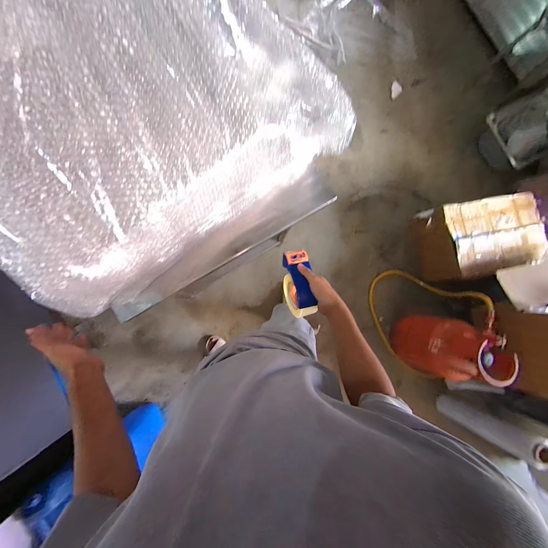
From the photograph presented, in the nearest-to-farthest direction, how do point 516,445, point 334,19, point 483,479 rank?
point 483,479 < point 516,445 < point 334,19

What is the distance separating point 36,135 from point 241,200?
15.74 inches

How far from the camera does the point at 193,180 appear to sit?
42.4 centimetres

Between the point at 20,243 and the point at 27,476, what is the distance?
140.6cm

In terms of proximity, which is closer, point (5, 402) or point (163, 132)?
point (163, 132)

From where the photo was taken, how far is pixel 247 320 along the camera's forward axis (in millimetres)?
1386

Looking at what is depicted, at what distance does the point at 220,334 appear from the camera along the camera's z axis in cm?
135.8

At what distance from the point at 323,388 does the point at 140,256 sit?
0.435 m

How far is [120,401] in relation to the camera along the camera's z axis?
1278 mm

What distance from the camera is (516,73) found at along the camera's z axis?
5.197 feet

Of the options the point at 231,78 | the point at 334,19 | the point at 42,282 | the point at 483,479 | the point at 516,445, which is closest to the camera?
the point at 483,479

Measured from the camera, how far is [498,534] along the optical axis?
0.167m

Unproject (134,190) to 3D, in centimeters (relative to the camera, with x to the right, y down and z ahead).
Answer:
(-23.1, -13.8, 38.6)

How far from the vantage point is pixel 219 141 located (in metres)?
0.420

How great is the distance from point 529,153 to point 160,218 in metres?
2.415

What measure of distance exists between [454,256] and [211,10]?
145.1 centimetres

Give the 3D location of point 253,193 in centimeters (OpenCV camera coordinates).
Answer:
(-6.0, -23.1, 67.0)

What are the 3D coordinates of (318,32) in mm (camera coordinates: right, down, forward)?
(314, -1685, 1628)

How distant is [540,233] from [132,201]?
1.933m

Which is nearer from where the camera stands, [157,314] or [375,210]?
[157,314]

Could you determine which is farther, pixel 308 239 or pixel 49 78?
pixel 308 239

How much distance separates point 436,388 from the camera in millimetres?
1388

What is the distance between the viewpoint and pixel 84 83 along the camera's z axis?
323mm
